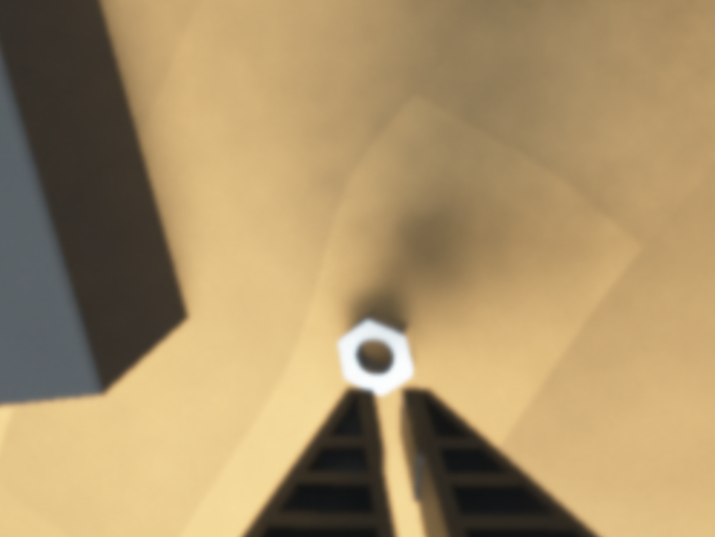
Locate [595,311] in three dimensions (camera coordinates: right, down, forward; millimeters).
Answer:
(43, 7, 147)

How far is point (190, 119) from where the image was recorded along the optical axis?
15.2 centimetres

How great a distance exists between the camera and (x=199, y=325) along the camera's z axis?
16.7cm

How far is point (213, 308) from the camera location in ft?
0.541

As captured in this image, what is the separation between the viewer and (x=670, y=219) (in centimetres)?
13.9

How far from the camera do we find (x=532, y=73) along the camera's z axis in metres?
0.135

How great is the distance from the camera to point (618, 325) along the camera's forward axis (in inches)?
5.78

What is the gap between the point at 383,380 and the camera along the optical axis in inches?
6.04

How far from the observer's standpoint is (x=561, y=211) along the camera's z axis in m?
0.142

